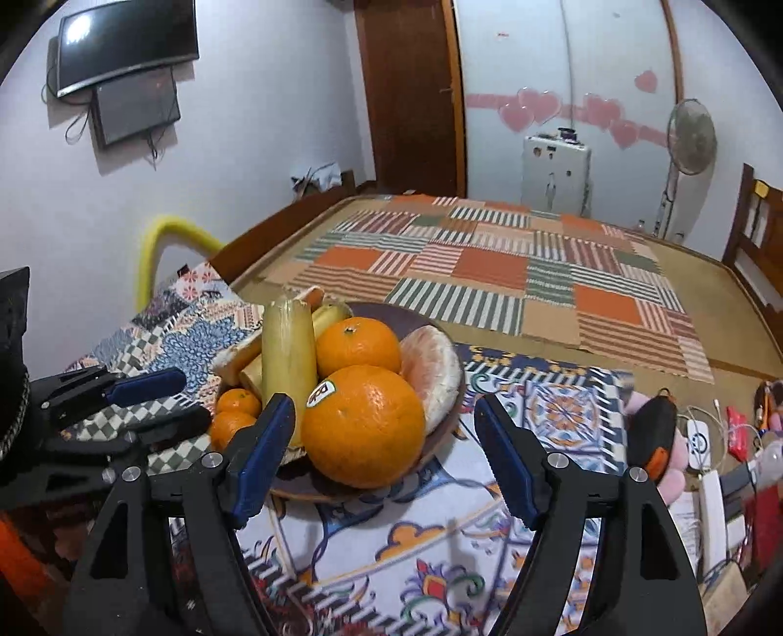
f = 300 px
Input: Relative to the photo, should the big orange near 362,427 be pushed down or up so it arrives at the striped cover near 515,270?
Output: up
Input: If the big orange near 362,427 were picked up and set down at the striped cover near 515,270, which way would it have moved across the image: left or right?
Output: right
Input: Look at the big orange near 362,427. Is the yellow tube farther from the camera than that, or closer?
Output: farther
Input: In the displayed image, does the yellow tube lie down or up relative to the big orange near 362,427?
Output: up
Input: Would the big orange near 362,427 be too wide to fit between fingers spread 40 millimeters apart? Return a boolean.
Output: True
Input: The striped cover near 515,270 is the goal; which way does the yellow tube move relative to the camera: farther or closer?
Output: closer
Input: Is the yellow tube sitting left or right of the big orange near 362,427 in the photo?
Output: left
